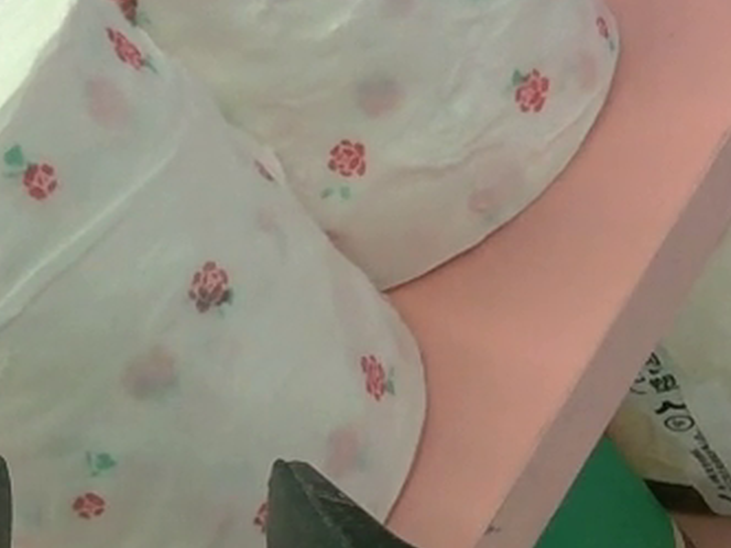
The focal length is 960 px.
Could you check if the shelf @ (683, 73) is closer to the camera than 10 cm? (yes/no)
no

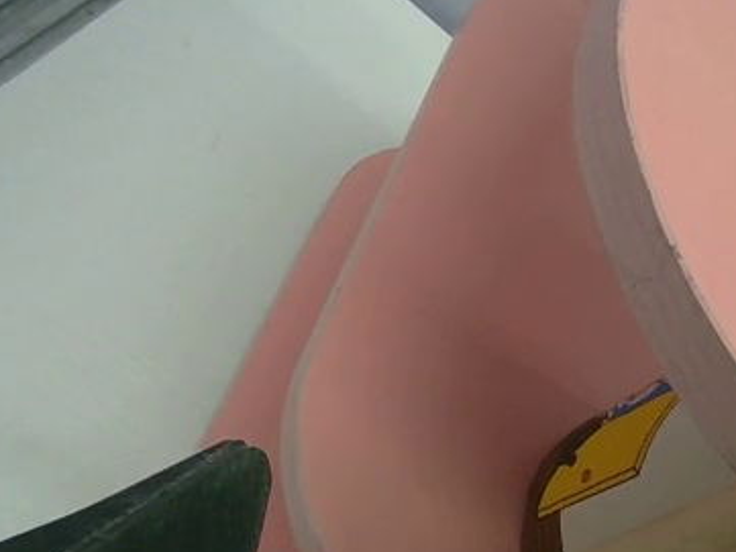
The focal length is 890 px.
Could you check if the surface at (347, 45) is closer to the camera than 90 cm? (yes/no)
yes

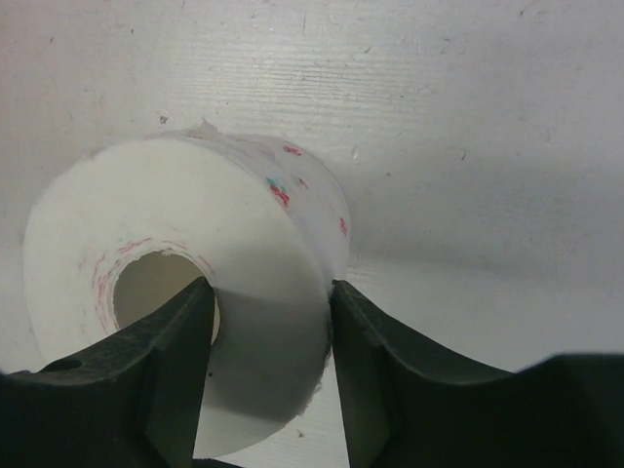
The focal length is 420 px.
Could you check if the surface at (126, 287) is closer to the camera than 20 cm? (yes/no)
yes

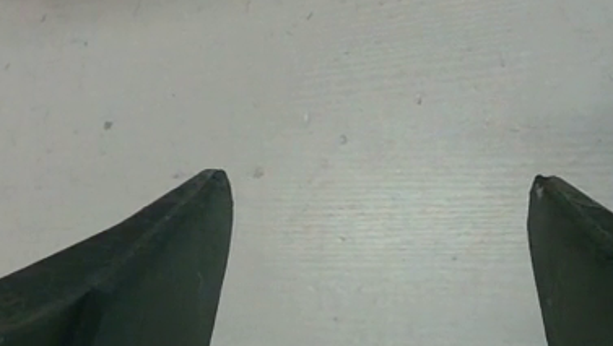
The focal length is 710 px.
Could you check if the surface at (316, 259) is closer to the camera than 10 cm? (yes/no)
no

